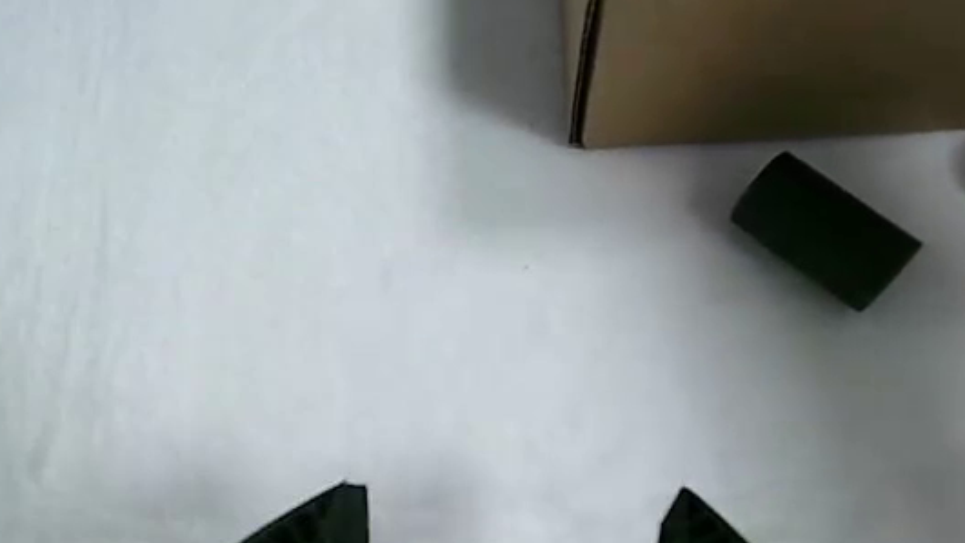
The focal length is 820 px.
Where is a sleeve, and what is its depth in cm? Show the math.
Pixel: (827, 229)
Edge pixels: (751, 183), (893, 281)
Apparent size = √((893 - 751)² + (281 - 183)²) = 173 px
Physical size ≈ 3.6 cm
Distance = focal length · physical size / apparent size = 820 · 3.6 / 173 = 17.1 cm
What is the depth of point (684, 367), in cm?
18.3
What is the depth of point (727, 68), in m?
0.175
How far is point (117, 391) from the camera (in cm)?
19.4
